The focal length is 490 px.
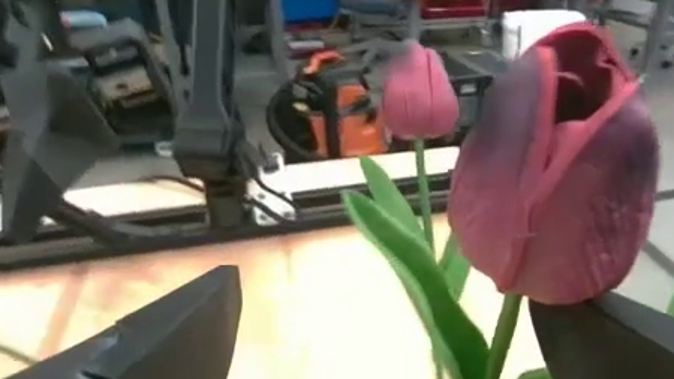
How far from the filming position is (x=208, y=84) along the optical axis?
54.0cm

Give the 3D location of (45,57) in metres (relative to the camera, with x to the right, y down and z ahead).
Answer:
(-0.135, -0.061, 0.226)

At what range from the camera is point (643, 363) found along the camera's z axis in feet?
0.23

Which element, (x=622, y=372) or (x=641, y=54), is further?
(x=641, y=54)

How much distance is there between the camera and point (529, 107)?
0.243 ft

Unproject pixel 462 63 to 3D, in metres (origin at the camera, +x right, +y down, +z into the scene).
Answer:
(0.589, -0.591, 2.276)

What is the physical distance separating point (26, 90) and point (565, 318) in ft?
0.76

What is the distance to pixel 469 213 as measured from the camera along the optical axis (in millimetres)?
86

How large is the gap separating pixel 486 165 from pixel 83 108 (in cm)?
21.2

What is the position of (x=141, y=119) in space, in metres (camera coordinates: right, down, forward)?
(-0.104, -0.037, 0.259)

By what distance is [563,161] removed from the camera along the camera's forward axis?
70mm

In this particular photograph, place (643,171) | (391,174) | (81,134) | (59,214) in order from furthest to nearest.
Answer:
(391,174), (59,214), (81,134), (643,171)

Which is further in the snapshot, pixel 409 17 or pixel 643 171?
pixel 409 17

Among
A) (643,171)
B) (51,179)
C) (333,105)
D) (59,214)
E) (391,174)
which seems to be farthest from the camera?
(333,105)

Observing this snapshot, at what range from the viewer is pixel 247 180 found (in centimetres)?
59.1

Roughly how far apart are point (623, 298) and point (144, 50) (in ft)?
0.77

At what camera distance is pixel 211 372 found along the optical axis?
8.7 cm

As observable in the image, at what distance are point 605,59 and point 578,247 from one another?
0.03m

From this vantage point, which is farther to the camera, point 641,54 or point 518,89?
point 641,54

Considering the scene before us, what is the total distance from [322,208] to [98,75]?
0.42 m

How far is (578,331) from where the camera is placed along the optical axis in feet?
0.28

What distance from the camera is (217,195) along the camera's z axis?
58.9 cm

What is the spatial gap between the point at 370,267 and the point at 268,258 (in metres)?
0.12
